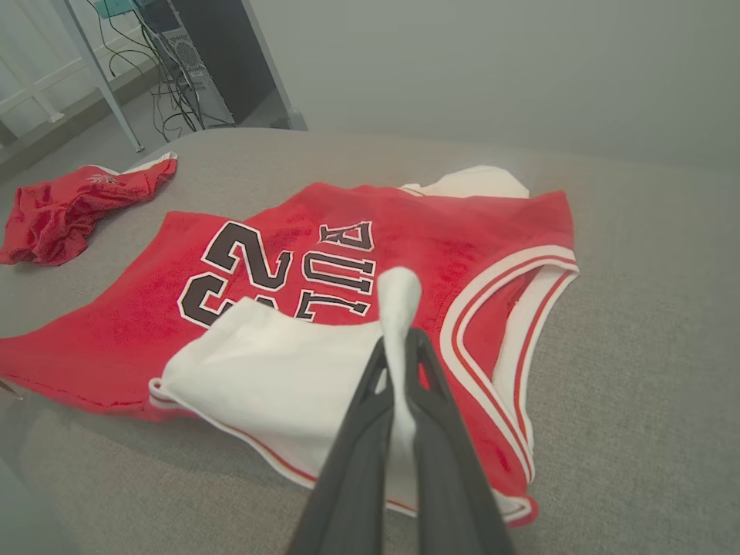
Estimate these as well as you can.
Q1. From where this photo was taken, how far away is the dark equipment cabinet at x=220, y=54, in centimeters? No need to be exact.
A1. Around 118 centimeters

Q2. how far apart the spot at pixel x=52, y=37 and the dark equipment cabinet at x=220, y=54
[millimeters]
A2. Around 996 millimeters

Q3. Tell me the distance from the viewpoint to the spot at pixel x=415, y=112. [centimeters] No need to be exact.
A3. Around 73 centimeters

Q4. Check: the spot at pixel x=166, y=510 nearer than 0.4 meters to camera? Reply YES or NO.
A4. YES

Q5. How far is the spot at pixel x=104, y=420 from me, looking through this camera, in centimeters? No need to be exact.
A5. Around 30 centimeters

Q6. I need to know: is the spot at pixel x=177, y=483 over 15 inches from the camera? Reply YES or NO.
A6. NO

